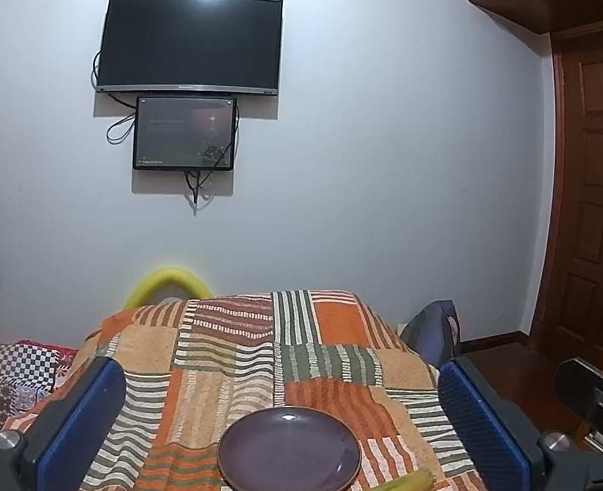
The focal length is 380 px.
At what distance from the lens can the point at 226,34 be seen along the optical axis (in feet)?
4.258

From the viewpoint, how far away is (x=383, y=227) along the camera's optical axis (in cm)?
171.0

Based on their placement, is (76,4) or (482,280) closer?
(76,4)

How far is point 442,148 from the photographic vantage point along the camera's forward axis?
67.96 inches

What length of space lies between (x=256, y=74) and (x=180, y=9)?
1.381 ft

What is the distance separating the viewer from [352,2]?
57.80 inches

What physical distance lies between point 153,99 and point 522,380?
7.370 feet

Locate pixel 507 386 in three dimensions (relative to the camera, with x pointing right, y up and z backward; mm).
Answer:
(1106, -738, -1689)

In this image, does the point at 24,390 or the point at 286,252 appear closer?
the point at 24,390

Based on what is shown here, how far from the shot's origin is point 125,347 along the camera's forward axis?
2.127ft

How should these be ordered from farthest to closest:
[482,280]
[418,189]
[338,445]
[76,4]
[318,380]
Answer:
1. [482,280]
2. [418,189]
3. [76,4]
4. [318,380]
5. [338,445]

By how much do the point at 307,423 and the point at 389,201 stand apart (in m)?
1.325

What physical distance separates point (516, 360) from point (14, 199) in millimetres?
2743

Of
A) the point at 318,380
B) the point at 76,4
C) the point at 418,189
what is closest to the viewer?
the point at 318,380

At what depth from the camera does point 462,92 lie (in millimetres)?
1706

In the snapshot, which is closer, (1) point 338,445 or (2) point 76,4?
(1) point 338,445

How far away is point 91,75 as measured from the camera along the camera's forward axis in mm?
1236

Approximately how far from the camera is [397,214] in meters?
1.718

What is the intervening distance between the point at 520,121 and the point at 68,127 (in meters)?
2.308

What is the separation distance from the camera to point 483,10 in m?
1.658

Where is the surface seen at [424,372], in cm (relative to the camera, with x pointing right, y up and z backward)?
(26.6, -26.9, -74.6)

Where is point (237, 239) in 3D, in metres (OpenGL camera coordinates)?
(-0.261, 0.026, -1.536)

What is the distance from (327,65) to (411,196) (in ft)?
2.338
